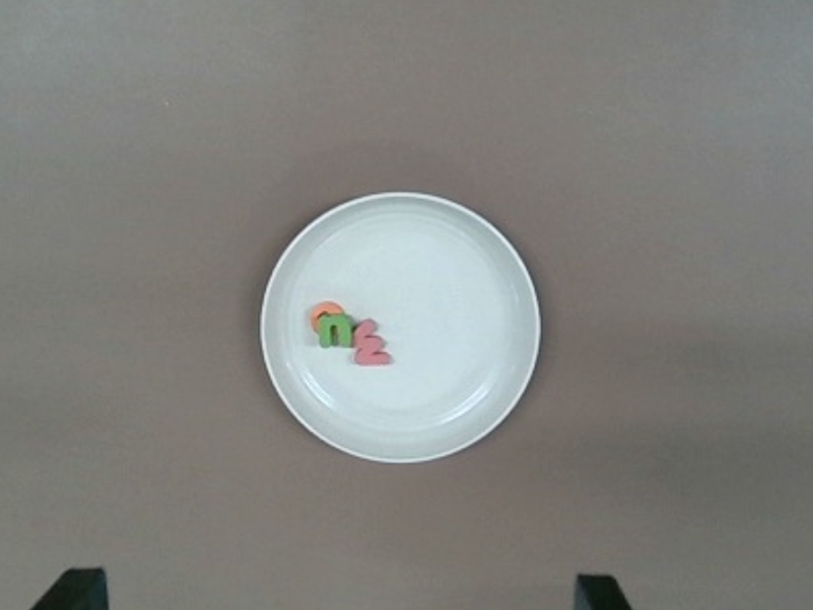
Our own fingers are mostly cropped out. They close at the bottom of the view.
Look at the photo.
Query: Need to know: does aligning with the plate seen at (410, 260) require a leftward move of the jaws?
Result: Nope.
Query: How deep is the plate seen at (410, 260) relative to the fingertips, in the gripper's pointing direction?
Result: Close to 16.4 inches.
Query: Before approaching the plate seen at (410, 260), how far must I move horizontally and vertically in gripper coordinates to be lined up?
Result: Move the gripper 0.9 inches right and 1.7 inches up.
